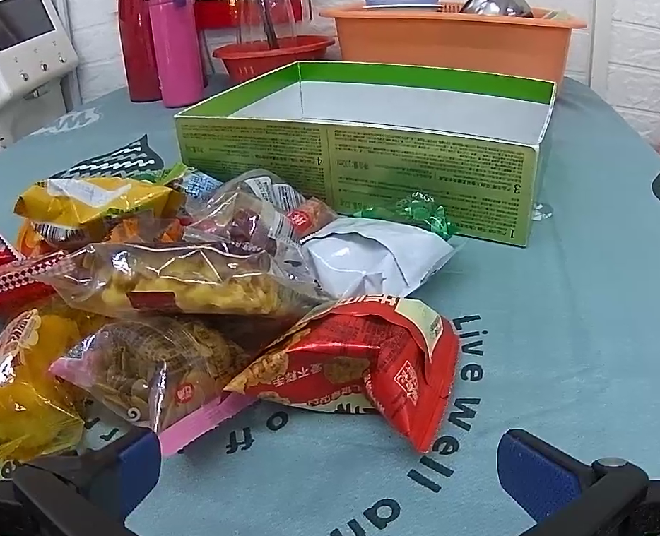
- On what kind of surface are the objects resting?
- The objects rest on a table with a blue-green covering printed with dark lettering.
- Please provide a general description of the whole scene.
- A pile of packaged snacks in red, yellow, white and clear wrappers lies on the left and centre of a table, in front of an open box with green sides and a white interior. Behind the box are an orange tub, a red basket-like container, and red and pink cylindrical objects against a white brick-patterned wall. Two dark gripper fingers with blue pads are visible at the bottom of the view.
- Check which of the red packet near x=357, y=366 and the box near x=364, y=140 is farther from the camera.
- the box
- camera-to-pixel x=521, y=310 minus camera-to-pixel x=367, y=517? [inches]
- roughly 3.8 inches
- What's the range from the camera to the pink-edged seed bag near x=145, y=366? [inches]
- roughly 7.4 inches
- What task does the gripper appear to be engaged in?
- Possibly sorting or packing snacks
